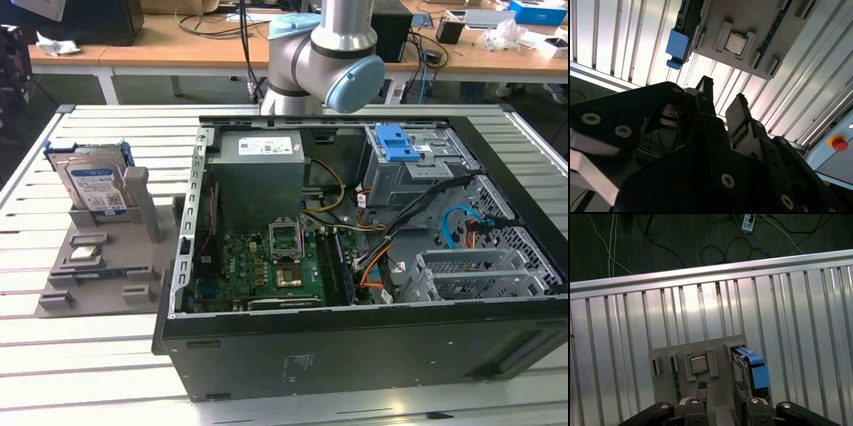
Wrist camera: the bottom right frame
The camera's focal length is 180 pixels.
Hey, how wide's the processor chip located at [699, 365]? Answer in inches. 1.3 inches
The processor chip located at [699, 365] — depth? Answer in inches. 14.1 inches
